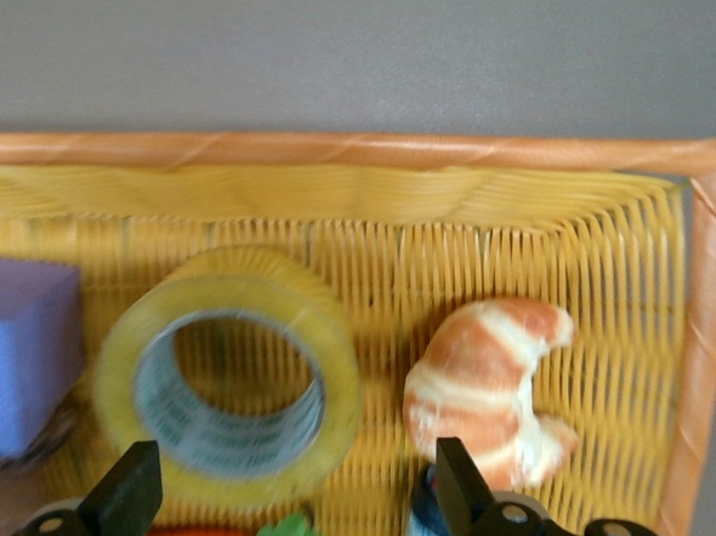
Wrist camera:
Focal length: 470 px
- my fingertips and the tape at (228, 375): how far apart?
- 3.7 inches
